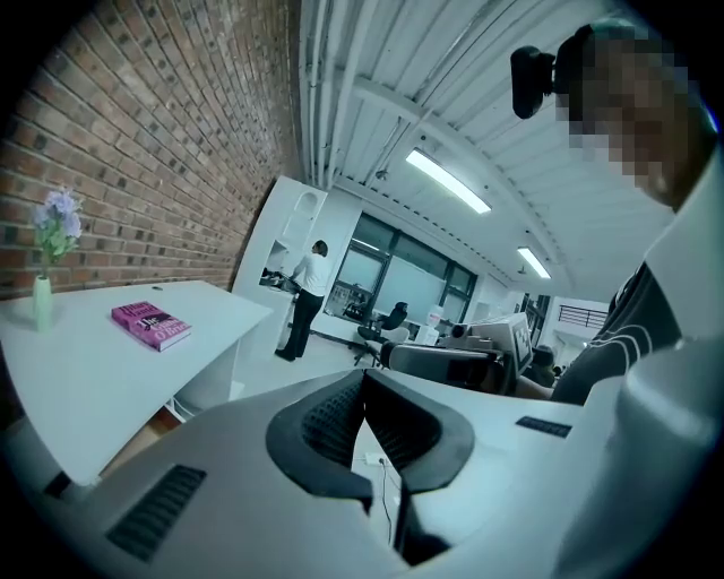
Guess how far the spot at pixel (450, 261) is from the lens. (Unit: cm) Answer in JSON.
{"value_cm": 424}
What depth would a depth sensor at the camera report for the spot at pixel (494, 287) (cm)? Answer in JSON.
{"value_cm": 428}
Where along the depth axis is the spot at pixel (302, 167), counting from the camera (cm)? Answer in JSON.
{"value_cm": 234}
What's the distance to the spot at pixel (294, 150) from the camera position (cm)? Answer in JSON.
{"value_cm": 174}
